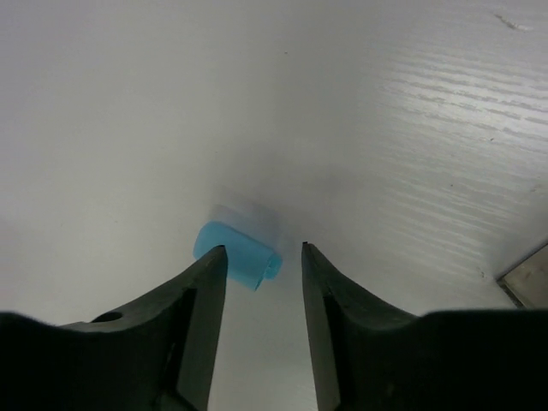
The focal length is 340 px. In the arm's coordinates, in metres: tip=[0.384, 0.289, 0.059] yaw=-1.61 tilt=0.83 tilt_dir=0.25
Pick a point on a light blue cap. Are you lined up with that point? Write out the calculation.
Light blue cap: pixel (253, 261)
Where the gripper would land if lowered straight down: (280, 241)
Error right in the image ≈ -0.009 m
Error up in the image ≈ -0.008 m
Image right, in the arm's axes = (cos(yaw), sin(yaw)) = (cos(-1.61), sin(-1.61)) = (-0.039, -0.999)
Image up, in the arm's axes = (-sin(yaw), cos(yaw)) = (0.999, -0.039)
Move = error right · image right + error up · image up = -0.009 · (-0.039, -0.999) + (-0.008) · (0.999, -0.039) = (-0.008, 0.009) m
Target = tip + move = (0.384, 0.289) + (-0.008, 0.009) = (0.376, 0.298) m
Distance to move = √((-0.008)² + 0.009²) = 0.012 m
Lined up (within 0.02 m)? 0.012 < 0.02, so yes
